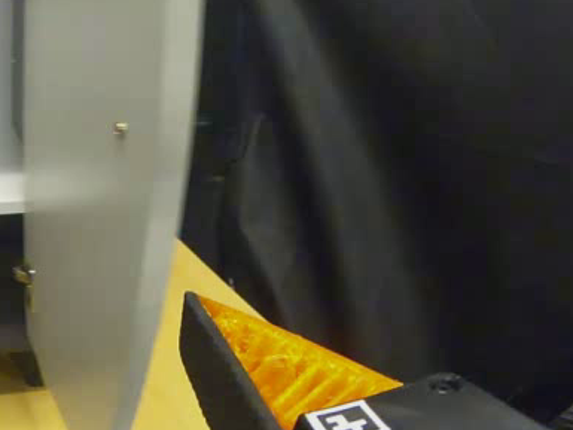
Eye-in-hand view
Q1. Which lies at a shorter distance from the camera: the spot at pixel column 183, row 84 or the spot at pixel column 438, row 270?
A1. spot at pixel column 183, row 84

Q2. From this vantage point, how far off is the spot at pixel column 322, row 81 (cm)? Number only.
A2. 96.9

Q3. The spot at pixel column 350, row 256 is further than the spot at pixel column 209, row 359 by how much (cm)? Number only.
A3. 87.8

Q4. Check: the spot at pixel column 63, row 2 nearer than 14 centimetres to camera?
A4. no

